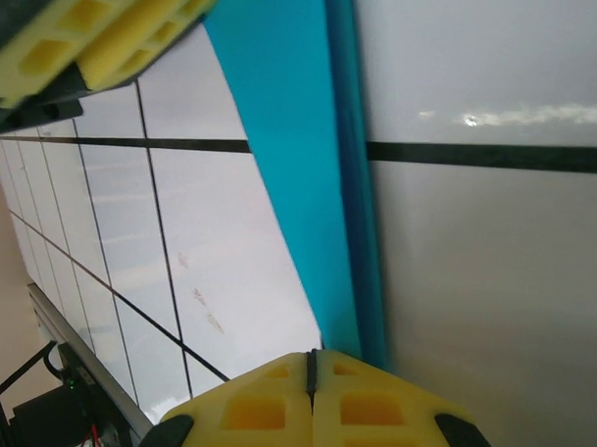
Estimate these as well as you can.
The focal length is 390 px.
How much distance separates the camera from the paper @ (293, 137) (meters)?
0.093 meters.
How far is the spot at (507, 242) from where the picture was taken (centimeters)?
6.9 centimeters.
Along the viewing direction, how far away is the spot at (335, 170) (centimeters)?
8.6 centimeters.
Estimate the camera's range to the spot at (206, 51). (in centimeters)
12.0 centimeters.
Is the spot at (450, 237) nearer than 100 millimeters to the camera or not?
Yes.
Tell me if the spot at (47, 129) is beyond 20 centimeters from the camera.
Yes.
